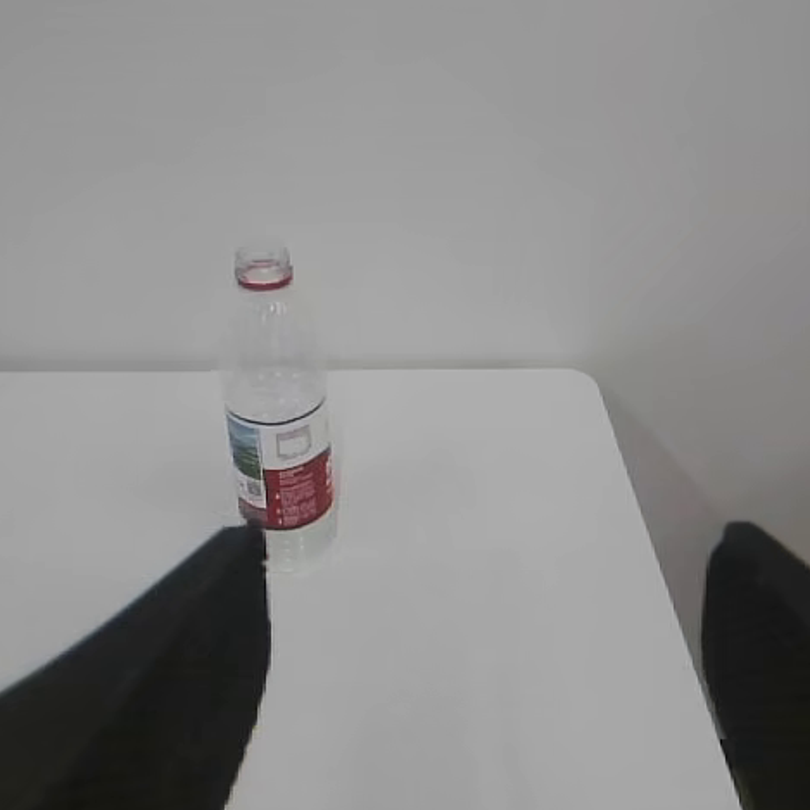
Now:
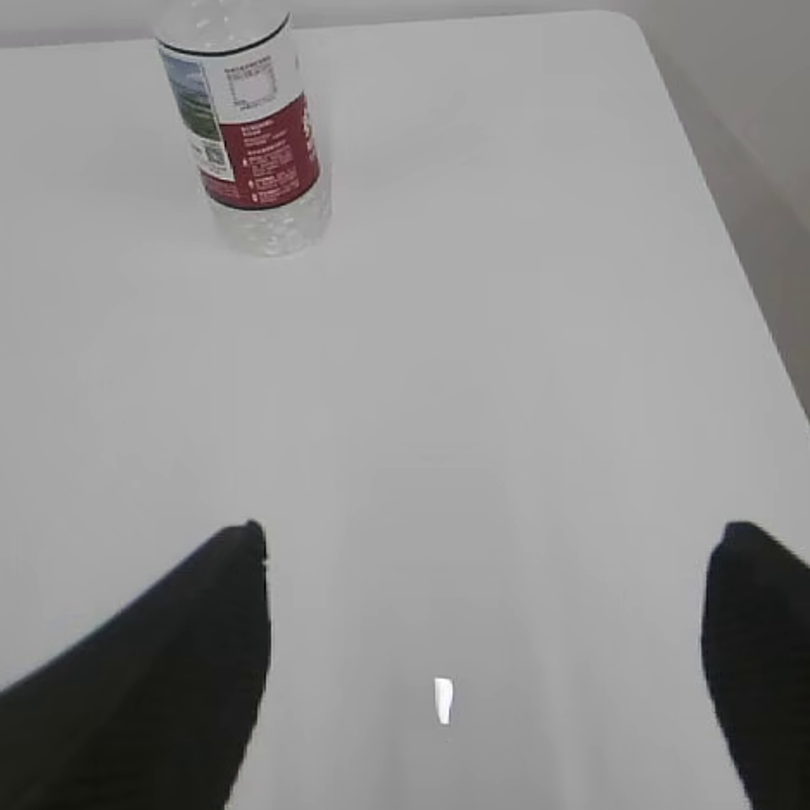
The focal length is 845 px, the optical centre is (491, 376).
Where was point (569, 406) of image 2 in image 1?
[519, 717]
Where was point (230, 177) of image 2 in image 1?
[263, 505]
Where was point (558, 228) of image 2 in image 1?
[521, 554]
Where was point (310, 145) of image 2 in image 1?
[328, 482]
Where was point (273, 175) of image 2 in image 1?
[298, 505]
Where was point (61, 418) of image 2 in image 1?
hidden
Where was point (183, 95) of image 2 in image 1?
[238, 447]
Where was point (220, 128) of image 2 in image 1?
[262, 472]
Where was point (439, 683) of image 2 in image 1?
out of view
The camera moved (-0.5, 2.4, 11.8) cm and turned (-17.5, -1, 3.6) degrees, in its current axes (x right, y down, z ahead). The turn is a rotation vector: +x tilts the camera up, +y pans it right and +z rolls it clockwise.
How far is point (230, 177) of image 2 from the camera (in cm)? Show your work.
Match in image 1: (263, 505)
Lens distortion: small
Corrected for the turn = (263, 505) rotated by (17.5, 1, -3.6) degrees = (280, 259)
Shift in y = 259 − 177 = 82 px
Pixels from centre = 259 − 376 = -117 px
Depth = (focal length × move down − pixels from centre × move ahead) / shift = (845 × 2.4 − (-117) × 11.8) / 82 = (2028 − (-1380.6)) / 82 = 3408.6 / 82 = 41.6 cm
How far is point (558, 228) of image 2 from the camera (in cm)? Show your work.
Match in image 1: (521, 554)
Lens distortion: small
Corrected for the turn = (521, 554) rotated by (17.5, 1, -3.6) degrees = (538, 291)
Shift in y = 291 − 228 = 63 px
Pixels from centre = 291 − 376 = -85 px
Depth = (focal length × move down − pixels from centre × move ahead) / shift = (845 × 2.4 − (-85) × 11.8) / 63 = (2028 − (-1003)) / 63 = 3031 / 63 = 48.1 cm
